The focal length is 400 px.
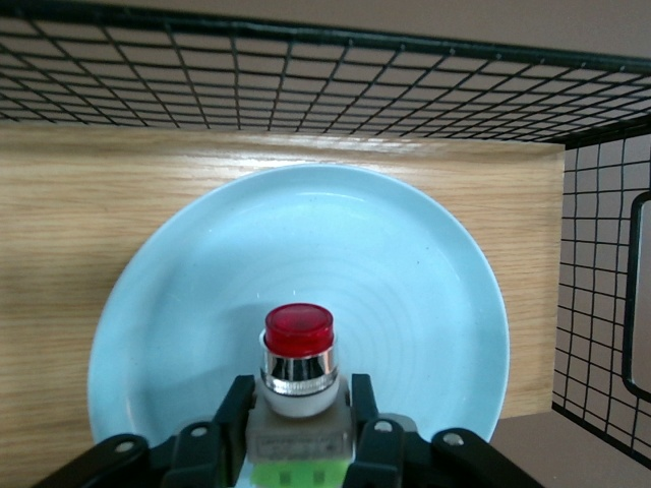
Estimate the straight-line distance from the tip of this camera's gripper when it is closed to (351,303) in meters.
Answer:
0.046

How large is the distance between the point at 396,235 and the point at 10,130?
0.165 m

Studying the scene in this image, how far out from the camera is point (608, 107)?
0.582 feet

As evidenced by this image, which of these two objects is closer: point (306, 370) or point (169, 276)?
point (306, 370)

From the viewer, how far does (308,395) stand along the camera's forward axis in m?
0.130

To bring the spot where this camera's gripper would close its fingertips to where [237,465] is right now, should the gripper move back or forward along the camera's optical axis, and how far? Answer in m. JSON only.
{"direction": "back", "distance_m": 0.034}

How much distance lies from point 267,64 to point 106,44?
4.8 cm

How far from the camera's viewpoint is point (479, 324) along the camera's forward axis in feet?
0.628

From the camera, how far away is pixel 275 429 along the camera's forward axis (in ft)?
0.422

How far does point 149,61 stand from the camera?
0.429ft

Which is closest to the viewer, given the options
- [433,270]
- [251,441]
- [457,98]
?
[251,441]

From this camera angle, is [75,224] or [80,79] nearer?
[80,79]

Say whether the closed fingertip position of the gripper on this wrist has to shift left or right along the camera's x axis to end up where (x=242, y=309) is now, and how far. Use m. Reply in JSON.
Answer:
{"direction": "left", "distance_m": 0.027}

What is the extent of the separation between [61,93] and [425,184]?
15.6 centimetres

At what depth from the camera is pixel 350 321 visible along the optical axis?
0.184m

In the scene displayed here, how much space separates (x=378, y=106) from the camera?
164mm

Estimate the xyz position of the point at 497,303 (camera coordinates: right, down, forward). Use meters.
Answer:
(0.080, 0.026, 0.186)

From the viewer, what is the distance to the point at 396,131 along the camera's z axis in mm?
189

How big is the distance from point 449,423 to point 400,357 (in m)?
0.042

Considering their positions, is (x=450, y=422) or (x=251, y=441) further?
(x=450, y=422)

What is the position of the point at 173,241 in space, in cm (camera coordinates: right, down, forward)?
(-6.2, -0.3, 15.6)

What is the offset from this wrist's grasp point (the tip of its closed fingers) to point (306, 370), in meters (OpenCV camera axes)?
(0.003, -0.022, -0.036)

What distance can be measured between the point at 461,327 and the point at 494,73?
0.386 feet

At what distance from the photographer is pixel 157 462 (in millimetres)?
109

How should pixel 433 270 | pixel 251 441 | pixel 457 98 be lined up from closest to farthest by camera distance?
pixel 251 441, pixel 457 98, pixel 433 270

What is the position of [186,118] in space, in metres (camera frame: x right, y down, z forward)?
(-0.060, -0.055, 0.167)

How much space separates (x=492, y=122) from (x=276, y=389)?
15.1 cm
